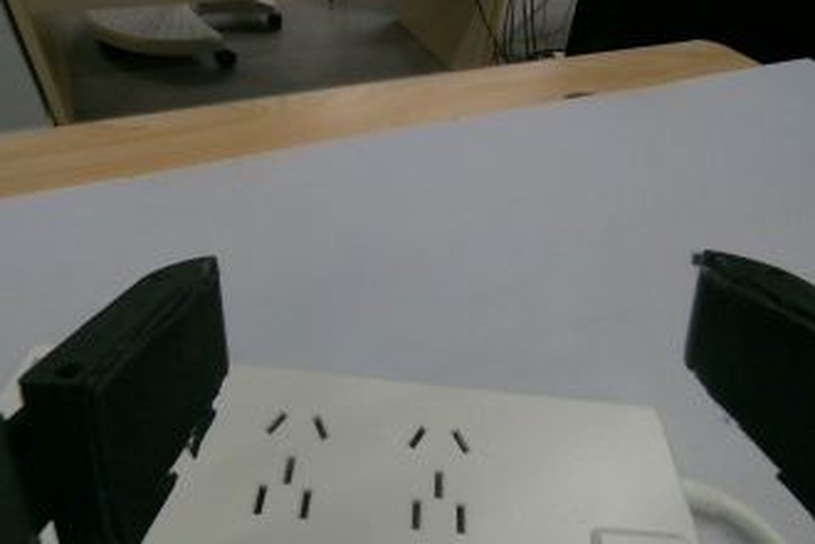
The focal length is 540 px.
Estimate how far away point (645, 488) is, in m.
0.163
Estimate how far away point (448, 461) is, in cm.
16.3
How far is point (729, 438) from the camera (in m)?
0.206
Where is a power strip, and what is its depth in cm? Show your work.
Position in the image: (344, 458)
Edge pixels: (201, 454), (668, 454)
Size in pixels = 668 - 201 = 467 px
Physical size ≈ 14.6 cm
Depth = focal length · physical size / size in pixels = 540 · 14.6 / 467 = 16.9 cm
